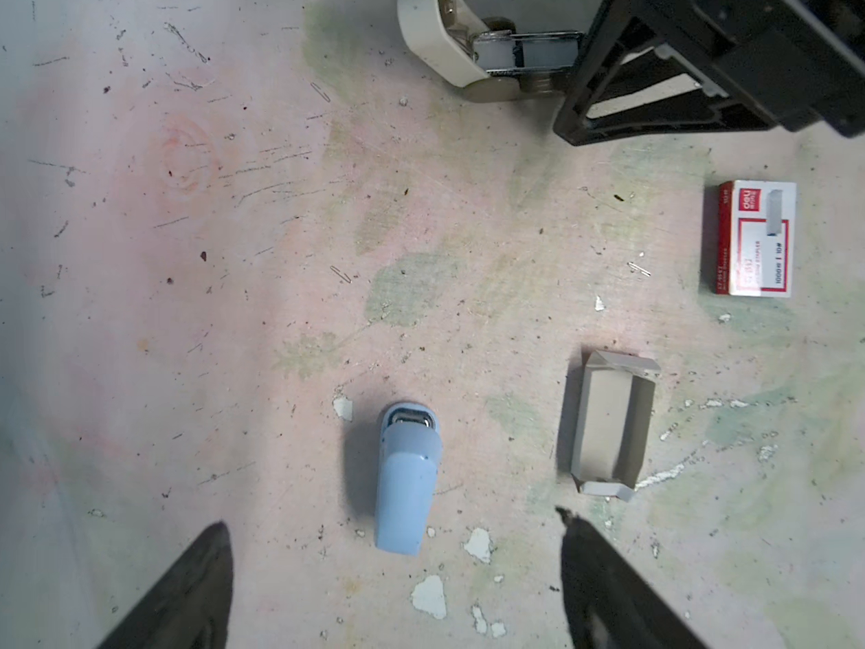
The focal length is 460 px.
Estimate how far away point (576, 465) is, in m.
0.231
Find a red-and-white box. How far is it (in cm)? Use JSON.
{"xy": [752, 238], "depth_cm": 21.9}
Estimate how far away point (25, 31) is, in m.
0.231
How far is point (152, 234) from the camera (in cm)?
23.3
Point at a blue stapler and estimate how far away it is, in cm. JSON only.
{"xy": [405, 481], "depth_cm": 20.2}
